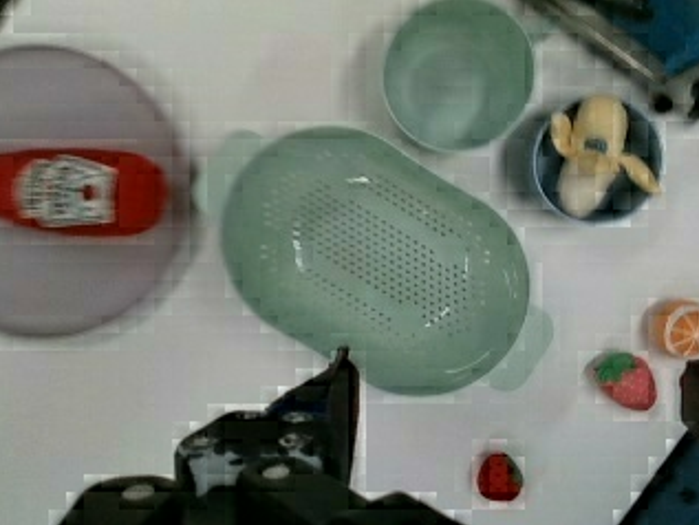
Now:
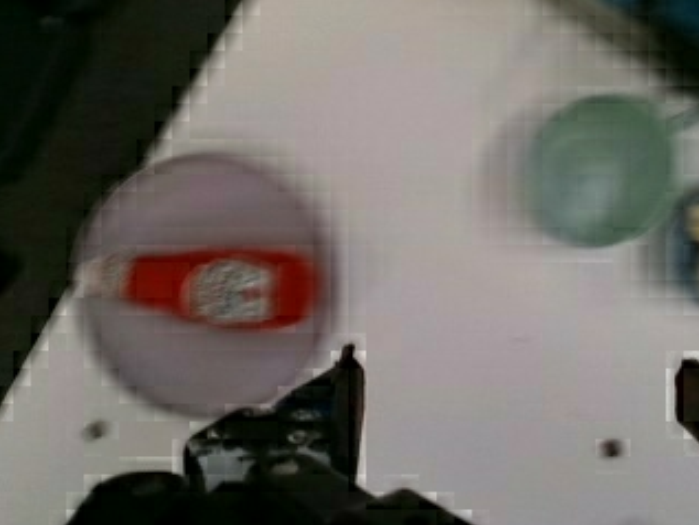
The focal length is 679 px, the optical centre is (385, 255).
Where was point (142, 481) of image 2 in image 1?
on the gripper
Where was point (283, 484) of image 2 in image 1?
on the gripper
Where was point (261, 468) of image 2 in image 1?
on the gripper
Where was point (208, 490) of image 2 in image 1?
on the gripper
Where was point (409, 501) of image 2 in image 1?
on the gripper
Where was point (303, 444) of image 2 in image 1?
on the gripper
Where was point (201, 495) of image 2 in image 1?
on the gripper
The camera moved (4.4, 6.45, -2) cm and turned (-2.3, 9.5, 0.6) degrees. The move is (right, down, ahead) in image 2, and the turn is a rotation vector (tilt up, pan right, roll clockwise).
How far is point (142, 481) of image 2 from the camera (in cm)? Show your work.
In image 1: it moves with the camera, so can't triangulate
Estimated depth ≈ 9.8 cm
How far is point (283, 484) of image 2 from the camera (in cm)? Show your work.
In image 1: it moves with the camera, so can't triangulate
Estimated depth ≈ 9.8 cm
